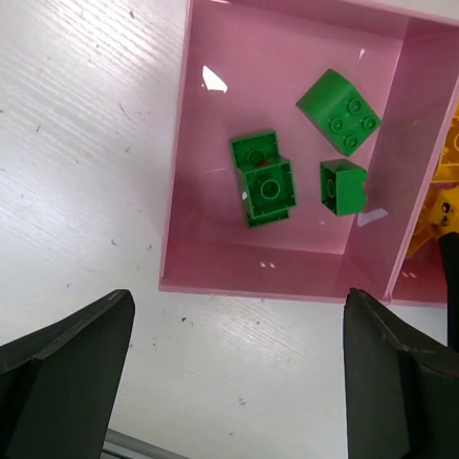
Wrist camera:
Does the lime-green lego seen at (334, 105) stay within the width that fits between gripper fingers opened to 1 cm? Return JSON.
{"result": false}

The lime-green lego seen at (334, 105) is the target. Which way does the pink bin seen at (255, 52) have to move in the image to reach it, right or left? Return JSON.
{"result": "right"}

